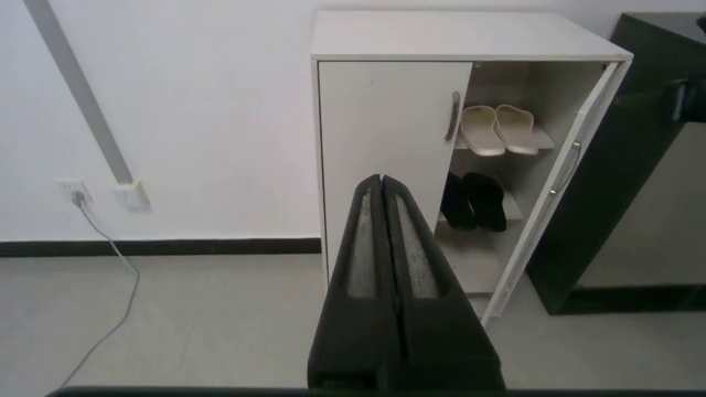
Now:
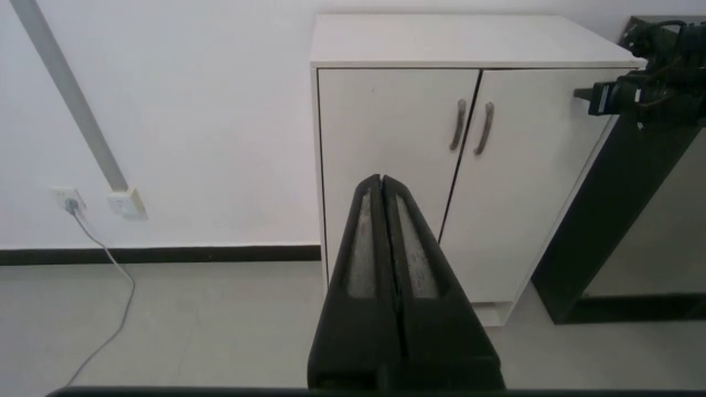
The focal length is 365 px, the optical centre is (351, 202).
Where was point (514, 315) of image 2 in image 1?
[509, 306]
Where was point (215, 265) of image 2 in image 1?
[217, 258]
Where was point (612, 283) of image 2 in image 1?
[605, 275]
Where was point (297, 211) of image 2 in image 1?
[297, 204]
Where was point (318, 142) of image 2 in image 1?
[318, 132]
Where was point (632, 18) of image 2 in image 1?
[623, 15]
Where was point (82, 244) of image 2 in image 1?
[87, 236]
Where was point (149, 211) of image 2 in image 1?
[153, 204]
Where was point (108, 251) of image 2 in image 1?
[113, 244]
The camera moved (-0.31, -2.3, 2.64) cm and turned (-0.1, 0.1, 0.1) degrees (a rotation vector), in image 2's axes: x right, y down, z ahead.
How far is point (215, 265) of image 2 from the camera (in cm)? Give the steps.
Same point in image 1: (217, 258)
Lens distortion: small
Corrected for the turn = (217, 258) rotated by (0.1, -0.1, -0.1) degrees = (216, 258)
Shift in y = 258 - 265 = -7 px, too small to triangulate
Depth by eye ≈ 127.2 cm
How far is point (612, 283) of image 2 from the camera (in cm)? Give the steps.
Same point in image 1: (605, 275)
Lens distortion: small
Corrected for the turn = (605, 275) rotated by (0.1, -0.1, -0.1) degrees = (604, 274)
Shift in y = 274 - 283 = -9 px, too small to triangulate
Depth by eye ≈ 100.4 cm
